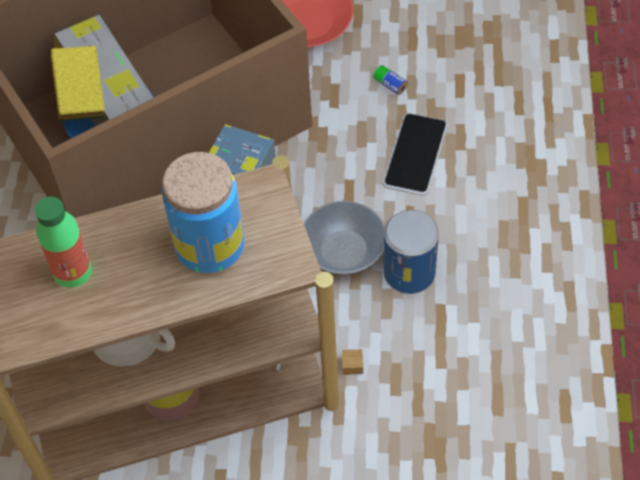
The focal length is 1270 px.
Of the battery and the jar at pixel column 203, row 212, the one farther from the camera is the battery.
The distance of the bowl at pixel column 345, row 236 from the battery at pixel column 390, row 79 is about 0.29m.
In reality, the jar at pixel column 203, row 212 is 0.08m wide.
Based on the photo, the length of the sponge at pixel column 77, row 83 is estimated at 0.10m.
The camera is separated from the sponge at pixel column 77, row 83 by 1.81m.
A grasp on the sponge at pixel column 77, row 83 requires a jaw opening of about 0.06m.
